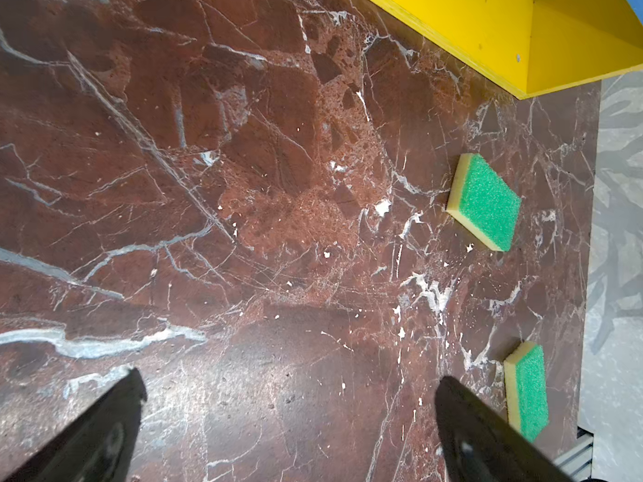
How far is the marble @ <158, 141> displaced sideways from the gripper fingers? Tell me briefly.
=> Something like 8.1 centimetres left.
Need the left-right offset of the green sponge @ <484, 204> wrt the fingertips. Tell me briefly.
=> It's 22.7 centimetres right.
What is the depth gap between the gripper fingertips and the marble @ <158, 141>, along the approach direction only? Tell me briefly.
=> Roughly 13.3 centimetres.
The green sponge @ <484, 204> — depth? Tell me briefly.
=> It's about 35.5 centimetres away.
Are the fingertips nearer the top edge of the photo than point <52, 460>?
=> Yes.
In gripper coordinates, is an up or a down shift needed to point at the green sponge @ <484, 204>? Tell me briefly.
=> Move down.
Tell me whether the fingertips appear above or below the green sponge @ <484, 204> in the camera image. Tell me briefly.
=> The fingertips appear below the green sponge @ <484, 204> in the camera image.
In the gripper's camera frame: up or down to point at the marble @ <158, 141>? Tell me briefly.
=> The gripper should go up.
